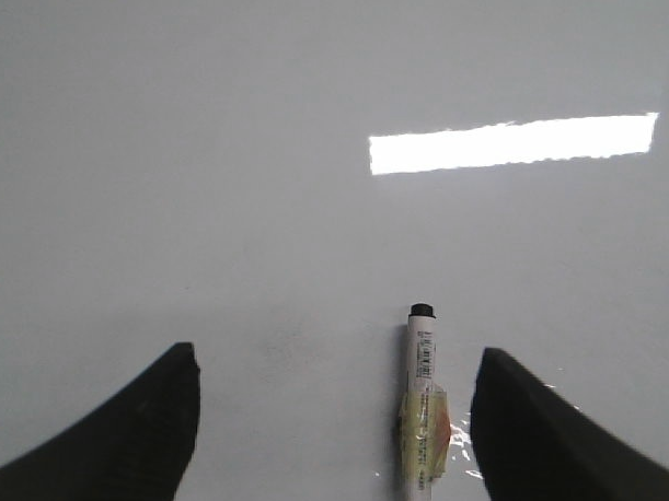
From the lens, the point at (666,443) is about 0.32 metres away.
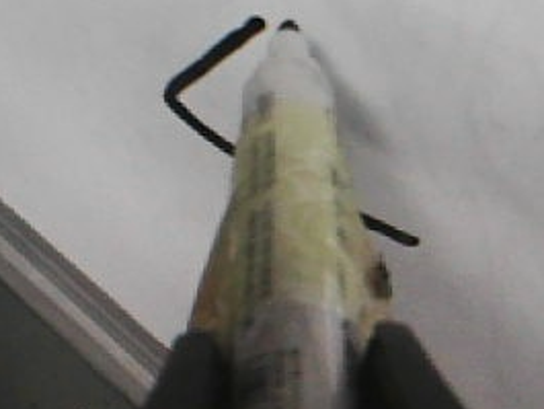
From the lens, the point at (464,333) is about 0.20 metres away.
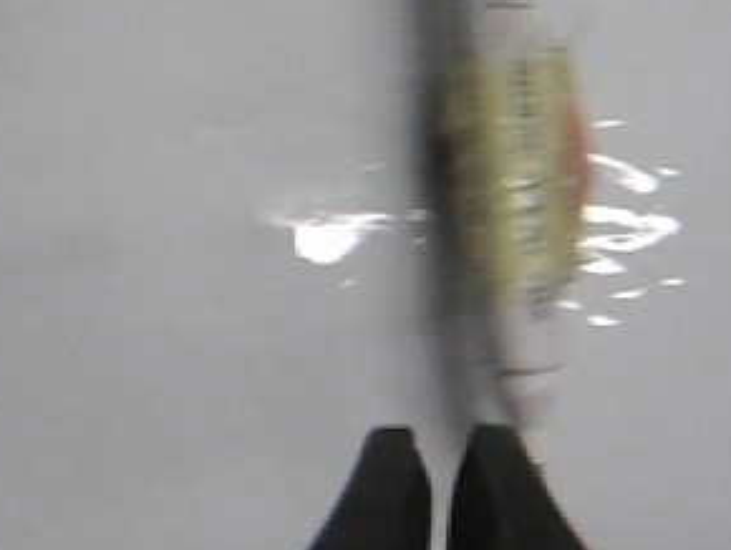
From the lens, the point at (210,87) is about 0.23 metres away.
